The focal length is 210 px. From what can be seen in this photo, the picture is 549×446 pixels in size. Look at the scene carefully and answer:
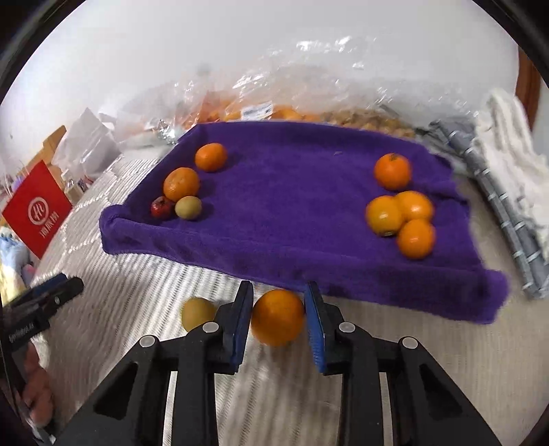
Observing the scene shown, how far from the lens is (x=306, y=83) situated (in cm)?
29.2

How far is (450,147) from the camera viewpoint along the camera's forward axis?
23.7cm

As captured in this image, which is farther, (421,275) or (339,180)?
(339,180)

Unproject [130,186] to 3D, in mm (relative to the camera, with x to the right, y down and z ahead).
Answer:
(-226, -72, 260)

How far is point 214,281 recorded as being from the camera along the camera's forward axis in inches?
6.23

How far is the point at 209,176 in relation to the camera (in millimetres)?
238

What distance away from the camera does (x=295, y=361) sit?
0.385 ft

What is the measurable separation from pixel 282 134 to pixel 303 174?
7.7 centimetres

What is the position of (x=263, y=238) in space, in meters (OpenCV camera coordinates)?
(-0.013, 0.004, 0.175)

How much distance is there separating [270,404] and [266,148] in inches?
10.82

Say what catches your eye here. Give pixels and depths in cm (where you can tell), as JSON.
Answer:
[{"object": "white towel", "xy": [507, 154]}, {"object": "yellow-green fruit", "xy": [188, 207], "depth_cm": 18.2}, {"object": "yellow fruit", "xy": [197, 313], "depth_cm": 12.0}, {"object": "purple towel", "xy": [291, 205], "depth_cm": 19.8}, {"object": "small red fruit", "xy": [161, 207], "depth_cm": 18.7}, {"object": "orange", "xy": [277, 317], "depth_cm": 10.1}]

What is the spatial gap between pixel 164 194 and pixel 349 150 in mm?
234

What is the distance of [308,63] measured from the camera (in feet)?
0.908

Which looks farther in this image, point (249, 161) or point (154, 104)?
point (154, 104)

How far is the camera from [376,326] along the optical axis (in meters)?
0.127

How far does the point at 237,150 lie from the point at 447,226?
0.875 ft

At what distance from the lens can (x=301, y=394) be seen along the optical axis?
10.2 centimetres

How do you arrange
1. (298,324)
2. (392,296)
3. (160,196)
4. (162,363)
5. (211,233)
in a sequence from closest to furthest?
(162,363) < (298,324) < (392,296) < (211,233) < (160,196)
